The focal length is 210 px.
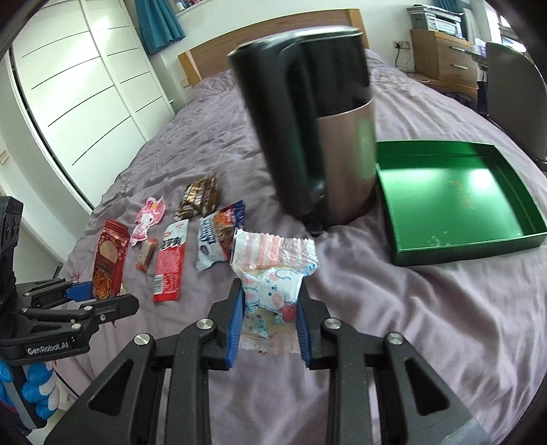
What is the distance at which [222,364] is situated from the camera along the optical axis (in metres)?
0.061

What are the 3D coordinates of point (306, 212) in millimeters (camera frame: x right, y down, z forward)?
(35, -15, 183)

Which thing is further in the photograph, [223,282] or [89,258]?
[89,258]

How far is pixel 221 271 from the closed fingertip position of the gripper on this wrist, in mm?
149

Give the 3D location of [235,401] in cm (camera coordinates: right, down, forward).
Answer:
(-3.0, 16.6, 15.2)

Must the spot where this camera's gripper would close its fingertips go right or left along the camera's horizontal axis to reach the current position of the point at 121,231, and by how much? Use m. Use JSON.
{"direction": "left", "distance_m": 0.111}

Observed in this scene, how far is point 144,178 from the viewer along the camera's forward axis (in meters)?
0.538

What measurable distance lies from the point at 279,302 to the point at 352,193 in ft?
0.601

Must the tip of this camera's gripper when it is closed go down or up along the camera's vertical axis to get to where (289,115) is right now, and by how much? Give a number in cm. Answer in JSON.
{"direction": "up", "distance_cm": 10.9}

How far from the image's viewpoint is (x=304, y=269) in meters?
0.105

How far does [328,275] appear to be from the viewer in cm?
20.3

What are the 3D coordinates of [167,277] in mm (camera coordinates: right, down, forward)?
(-146, 70, 277)

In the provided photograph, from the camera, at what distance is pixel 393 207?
249 mm

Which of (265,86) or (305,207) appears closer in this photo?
(265,86)

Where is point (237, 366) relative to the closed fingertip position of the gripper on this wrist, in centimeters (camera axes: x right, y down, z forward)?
(-3.0, 9.6, 4.3)

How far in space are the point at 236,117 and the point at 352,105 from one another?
0.519m

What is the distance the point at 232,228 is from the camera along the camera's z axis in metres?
0.275

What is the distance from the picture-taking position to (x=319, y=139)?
0.175 m

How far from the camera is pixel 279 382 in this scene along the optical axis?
15.4 centimetres

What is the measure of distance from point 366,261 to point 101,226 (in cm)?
68.8

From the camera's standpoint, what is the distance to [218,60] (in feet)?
4.313

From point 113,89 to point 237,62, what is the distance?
1.605 meters

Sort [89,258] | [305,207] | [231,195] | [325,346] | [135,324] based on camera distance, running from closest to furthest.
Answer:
[325,346] < [305,207] < [135,324] < [231,195] < [89,258]

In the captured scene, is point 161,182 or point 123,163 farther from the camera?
point 123,163

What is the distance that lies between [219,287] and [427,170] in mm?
364

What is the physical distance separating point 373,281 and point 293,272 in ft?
0.427

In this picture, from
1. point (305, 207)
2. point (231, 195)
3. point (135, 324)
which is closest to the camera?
point (305, 207)
